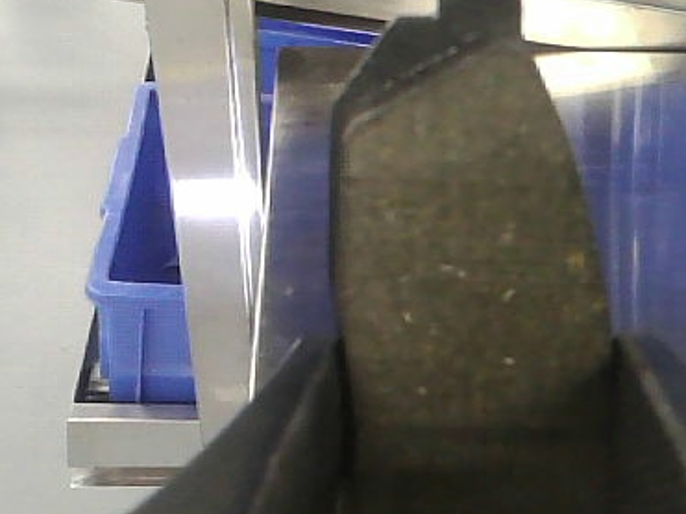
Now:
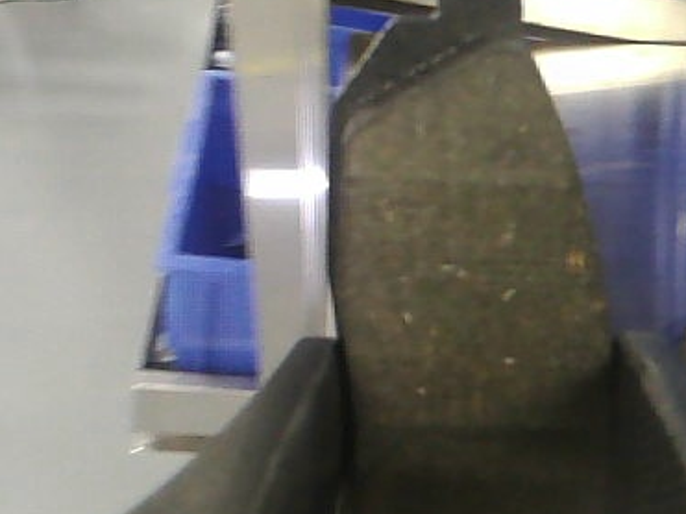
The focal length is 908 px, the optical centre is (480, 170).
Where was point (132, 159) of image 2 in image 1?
[78, 172]
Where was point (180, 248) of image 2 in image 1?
[112, 275]
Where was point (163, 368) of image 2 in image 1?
[98, 400]
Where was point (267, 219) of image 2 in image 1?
[203, 241]
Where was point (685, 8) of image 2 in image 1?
[631, 13]
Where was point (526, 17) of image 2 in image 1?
hidden
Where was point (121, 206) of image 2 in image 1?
[67, 221]
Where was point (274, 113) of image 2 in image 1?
[205, 132]
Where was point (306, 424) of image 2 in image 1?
on the gripper
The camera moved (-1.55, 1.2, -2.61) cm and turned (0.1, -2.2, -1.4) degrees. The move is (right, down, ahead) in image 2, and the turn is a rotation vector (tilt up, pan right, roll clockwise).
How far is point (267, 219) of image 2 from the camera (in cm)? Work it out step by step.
In image 1: (203, 241)
Lens distortion: small
Without the rotation = (203, 241) rotated by (-0.1, 2.2, 1.4) degrees = (239, 236)
Disparity in x = 239 - 267 = -28 px
Pixels from centre = 239 - 480 = -241 px
Depth = (focal length × move right - pixels from centre × move ahead) / disparity = (908 × (-1.55) - (-241) × (-2.61)) / (-28) = (-1407.4 - 629.01) / (-28) = -2036.41 / (-28) = 72.7 cm
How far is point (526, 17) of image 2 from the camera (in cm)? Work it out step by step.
In image 1: hidden, so can't triangulate
Depth ≈ 65.9 cm
